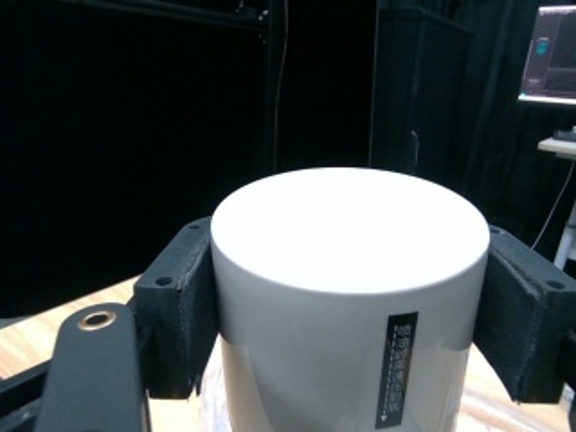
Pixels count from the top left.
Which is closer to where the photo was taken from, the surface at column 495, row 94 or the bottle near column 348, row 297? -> bottle near column 348, row 297
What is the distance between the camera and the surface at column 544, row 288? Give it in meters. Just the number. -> 0.067
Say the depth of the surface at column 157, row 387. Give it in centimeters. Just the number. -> 7.6
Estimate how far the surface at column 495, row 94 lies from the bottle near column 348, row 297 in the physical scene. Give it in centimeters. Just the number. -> 209.7
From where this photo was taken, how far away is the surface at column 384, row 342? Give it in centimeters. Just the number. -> 6.6
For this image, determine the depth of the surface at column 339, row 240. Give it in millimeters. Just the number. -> 77
